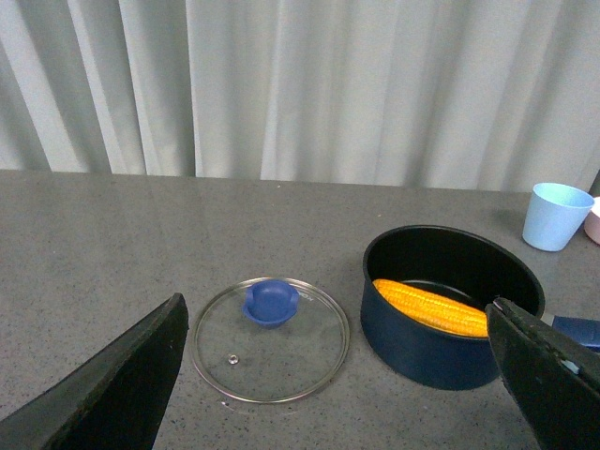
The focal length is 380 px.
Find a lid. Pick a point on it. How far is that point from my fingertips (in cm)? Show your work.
Where the fingertips would meet: pixel (332, 309), depth ≈ 10.2 cm
Lid: pixel (270, 341), depth ≈ 39.7 cm
Forward = object depth - fingertip depth = 39.7 - 10.2 = 29.5 cm
Right of the fingertips ≈ -4.0 cm
Down from the fingertips ≈ 9.7 cm
Straight-line distance = sqrt(forward^2 + right^2 + down^2) = sqrt(29.5^2 + (-4.0)^2 + 9.7^2) = 31.3 cm
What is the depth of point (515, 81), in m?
0.624
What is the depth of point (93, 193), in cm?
68.7
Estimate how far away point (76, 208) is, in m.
0.639
